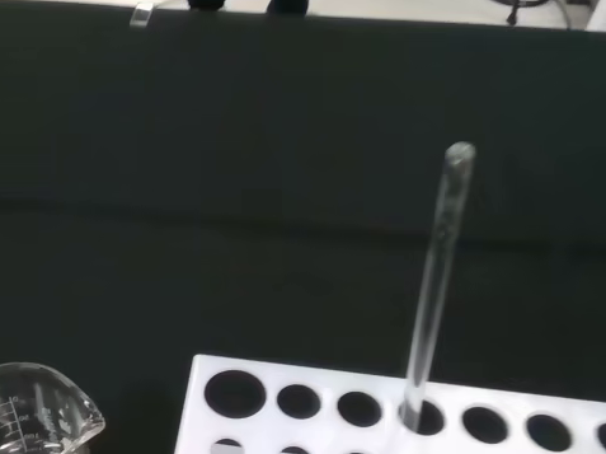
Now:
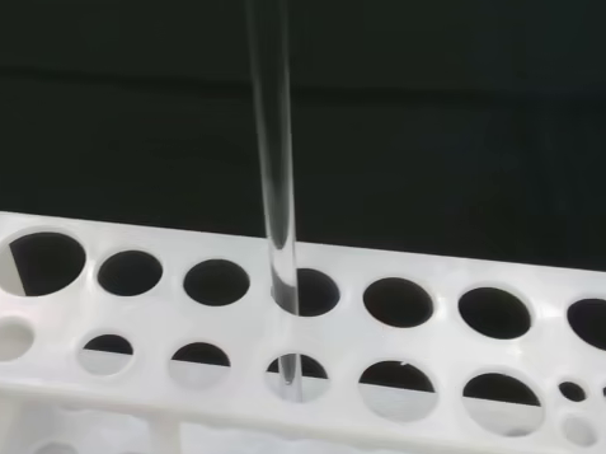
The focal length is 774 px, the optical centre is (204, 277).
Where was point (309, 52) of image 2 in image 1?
[365, 201]
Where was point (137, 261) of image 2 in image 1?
[296, 390]
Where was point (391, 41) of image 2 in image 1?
[429, 192]
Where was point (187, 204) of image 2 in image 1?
[287, 328]
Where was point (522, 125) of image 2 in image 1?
[537, 266]
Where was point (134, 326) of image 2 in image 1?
[310, 441]
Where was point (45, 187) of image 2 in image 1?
[175, 313]
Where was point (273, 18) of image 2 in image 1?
[441, 278]
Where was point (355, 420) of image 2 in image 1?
out of view
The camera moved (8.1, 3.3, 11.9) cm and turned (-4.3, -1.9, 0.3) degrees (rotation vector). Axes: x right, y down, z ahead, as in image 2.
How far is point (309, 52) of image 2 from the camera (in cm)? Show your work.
In image 1: (365, 201)
Lens distortion: small
Corrected for the turn = (365, 201) rotated by (4.3, 1.9, -0.3) degrees = (393, 140)
Shift in y = 140 - 52 = 88 px
Pixels from centre = 140 - 277 = -137 px
Depth = (focal length · move down - pixels from centre · move ahead) / shift = (774 · 3.3 - (-137) · 11.9) / 88 = (2554.2 - (-1630.3)) / 88 = 4184.5 / 88 = 47.6 cm
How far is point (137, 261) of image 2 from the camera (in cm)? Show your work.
In image 1: (296, 390)
Lens distortion: small
Corrected for the turn = (296, 390) rotated by (4.3, 1.9, -0.3) degrees = (322, 331)
Shift in x = 322 - 137 = 185 px
Pixels from centre = 322 - 204 = 118 px
Depth = (focal length · move right - pixels from centre · move ahead) / shift = (774 · 8.1 - 118 · 11.9) / 185 = (6269.4 - 1404.2) / 185 = 4865.2 / 185 = 26.3 cm
